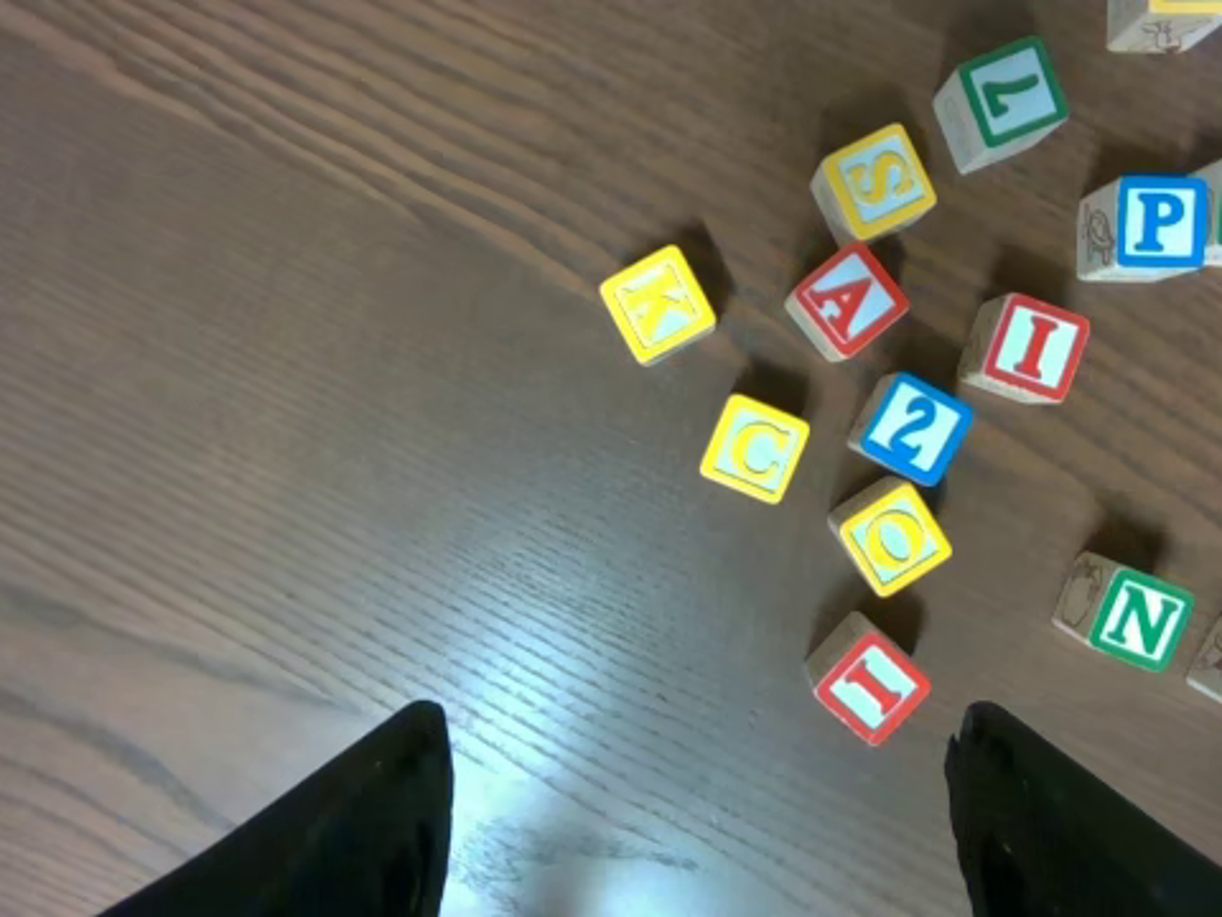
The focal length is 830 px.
**The blue-lettered cube near (910, 429) never gets reached by a sideways scan starting at the image centre if the scan goes which way, right or left?**
Left.

**Which direction, left or right, is a sideways-moving arm going if it passes over the yellow block near (655, 301) before the blue-lettered cube near (910, 429)?**
Right.

